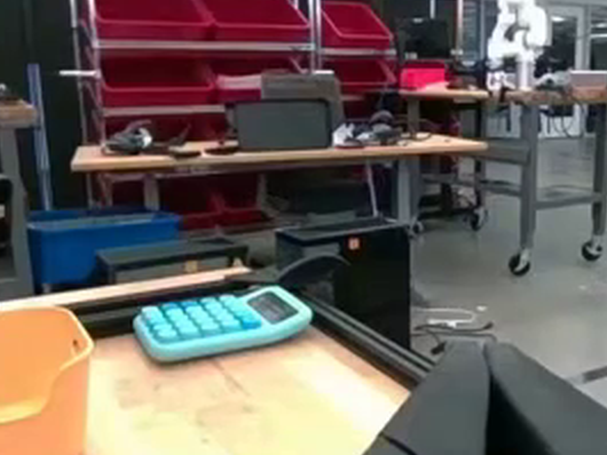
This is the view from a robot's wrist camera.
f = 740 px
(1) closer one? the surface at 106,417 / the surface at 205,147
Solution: the surface at 106,417
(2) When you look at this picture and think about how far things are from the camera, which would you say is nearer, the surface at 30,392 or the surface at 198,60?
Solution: the surface at 30,392
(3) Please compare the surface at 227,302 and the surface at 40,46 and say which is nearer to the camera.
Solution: the surface at 227,302
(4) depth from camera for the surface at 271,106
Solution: 3.30 m
